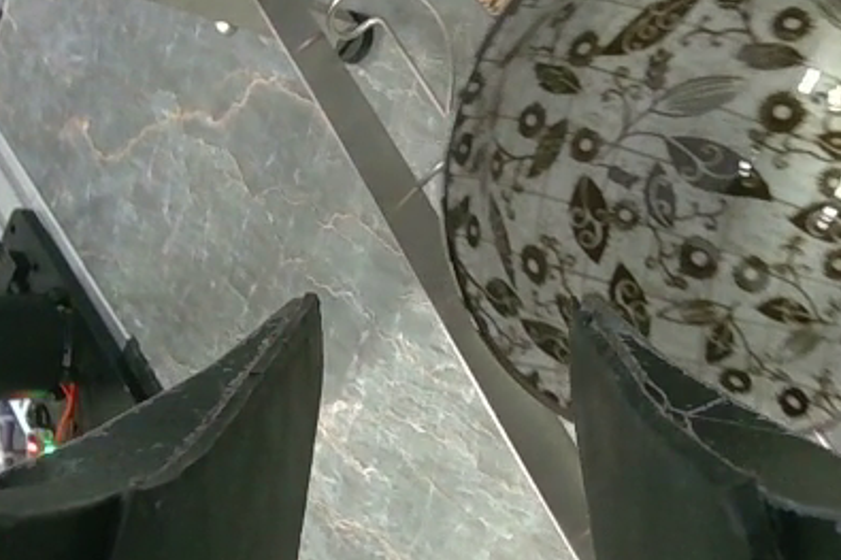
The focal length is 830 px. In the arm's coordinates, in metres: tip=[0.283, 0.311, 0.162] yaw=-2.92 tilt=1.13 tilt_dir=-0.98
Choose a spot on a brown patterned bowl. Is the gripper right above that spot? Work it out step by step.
Brown patterned bowl: pixel (825, 79)
Going straight down, the gripper lands at: (512, 324)
Gap right in the picture ≈ 0.048 m
Gap up in the picture ≈ 0.057 m
Picture right, in the arm's axes = (cos(yaw), sin(yaw)) = (cos(-2.92), sin(-2.92)) = (-0.976, -0.220)
Picture up, in the arm's axes = (-sin(yaw), cos(yaw)) = (0.220, -0.976)
Move = gap right × picture right + gap up × picture up = 0.048 × (-0.976, -0.220) + 0.057 × (0.220, -0.976) = (-0.034, -0.066) m
Goal = tip + move = (0.283, 0.311) + (-0.034, -0.066) = (0.249, 0.245) m
Length of the move = √((-0.034)² + (-0.066)²) = 0.074 m
Lined up (within 0.02 m)? 0.074 ≥ 0.02, so no
